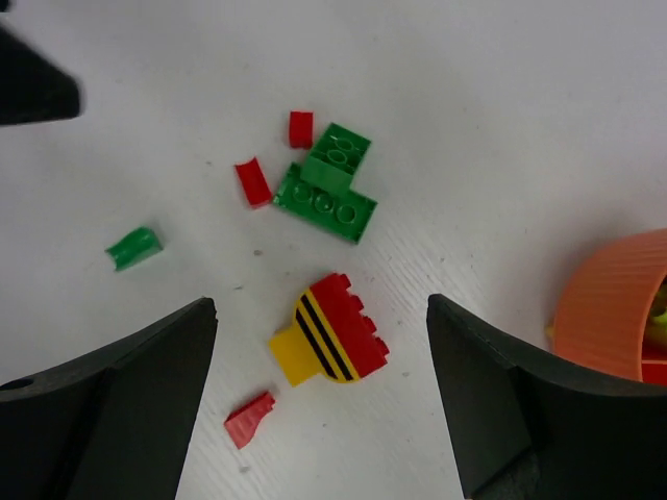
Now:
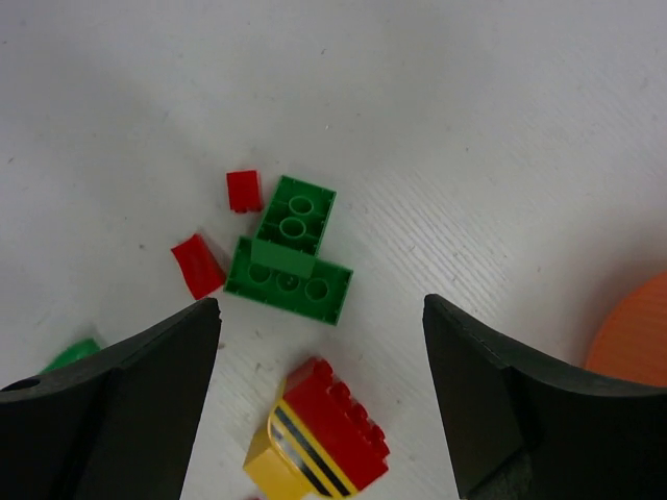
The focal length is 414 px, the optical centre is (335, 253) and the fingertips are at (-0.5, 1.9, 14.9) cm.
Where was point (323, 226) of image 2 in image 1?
[359, 163]
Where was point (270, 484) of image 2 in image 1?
[289, 359]
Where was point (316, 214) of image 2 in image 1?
[355, 152]
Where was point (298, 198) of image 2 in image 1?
[342, 139]
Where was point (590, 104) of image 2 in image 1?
[577, 108]
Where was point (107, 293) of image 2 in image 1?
[174, 195]
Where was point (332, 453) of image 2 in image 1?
[343, 343]
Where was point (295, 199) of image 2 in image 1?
[339, 139]
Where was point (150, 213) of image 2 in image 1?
[220, 137]
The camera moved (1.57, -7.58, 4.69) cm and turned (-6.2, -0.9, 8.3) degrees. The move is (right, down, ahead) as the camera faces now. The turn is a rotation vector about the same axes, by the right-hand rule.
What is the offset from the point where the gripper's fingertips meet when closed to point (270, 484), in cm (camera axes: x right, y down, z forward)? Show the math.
Same point in image 1: (289, 359)
Lens distortion: small
With the camera's turn undone = (289, 359) rotated by (6.2, 0.9, -8.3) degrees = (309, 317)
Shift in y = 317 − 484 = -167 px
Pixels from centre = 317 − 253 = 64 px
Depth = (focal length × move down − pixels from centre × move ahead) ÷ shift = (414 × (-7.58) − 64 × 4.69) ÷ (-167) = (-3138.12 − 300.16) ÷ (-167) = -3438.28 ÷ (-167) = 20.6 cm
Right of the camera ≈ -3.3 cm
Down from the camera ≈ 11.7 cm
Offset = (right, down, depth) − fingertips = (-3.3, 11.7, 20.6) − (-0.5, 1.9, 14.9) = (-2.8, 9.8, 5.7) cm
Is that point where the fingertips would close? no
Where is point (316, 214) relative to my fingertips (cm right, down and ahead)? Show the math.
Same point in image 1: (355, 152)
Lens distortion: small
With the camera's turn undone = (355, 152) rotated by (6.2, 0.9, -8.3) degrees = (344, 101)
Shift in y = 101 − 214 = -113 px
Pixels from centre = 101 − 253 = -152 px
Depth = (focal length × move down − pixels from centre × move ahead) ÷ shift = (414 × (-7.58) − (-152) × 4.69) ÷ (-113) = (-3138.12 − (-712.88)) ÷ (-113) = -2425.24 ÷ (-113) = 21.5 cm
Right of the camera = (x − centre x) × depth ÷ focal length = (316 − 335) × 21.5 ÷ 414 = -1.0 cm
Down from the camera = (y − centre y) × depth ÷ focal length = (214 − 253) × 21.5 ÷ 414 = -2.0 cm
Offset = (right, down, depth) − fingertips = (-1.0, -2.0, 21.5) − (-0.5, 1.9, 14.9) = (-0.5, -3.9, 6.6) cm
Is that point where the fingertips would close? no
